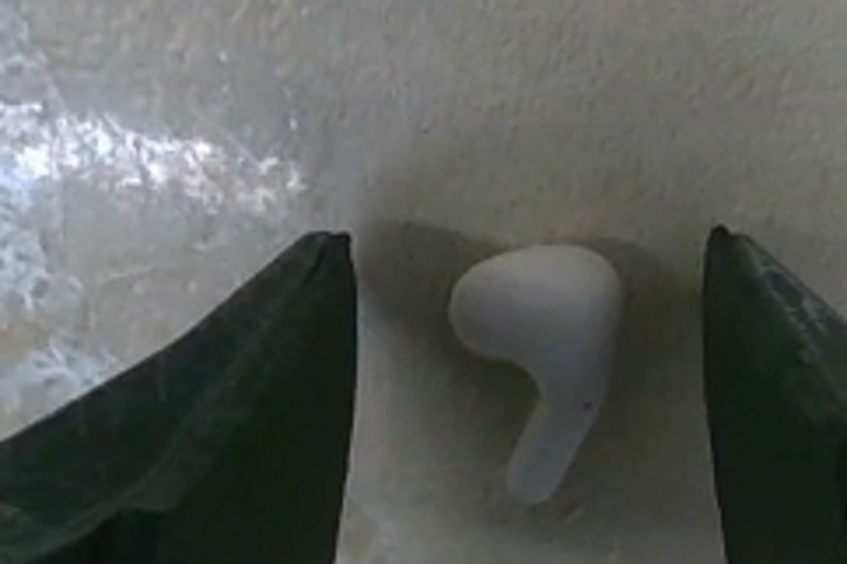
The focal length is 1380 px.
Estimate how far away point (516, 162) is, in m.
0.152
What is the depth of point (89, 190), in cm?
15.9
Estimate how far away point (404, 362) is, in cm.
15.9
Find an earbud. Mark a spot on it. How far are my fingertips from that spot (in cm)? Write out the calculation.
Where the fingertips would meet: pixel (525, 264), depth: about 14.9 cm
Earbud: pixel (537, 306), depth: about 15.0 cm
Forward = object depth - fingertip depth = 15.0 - 14.9 = 0.1 cm
Right of the fingertips: about 0.1 cm
Down from the fingertips: about 0.5 cm
Distance = sqrt(forward^2 + right^2 + down^2) = sqrt(0.1^2 + 0.1^2 + 0.5^2) = 0.5 cm
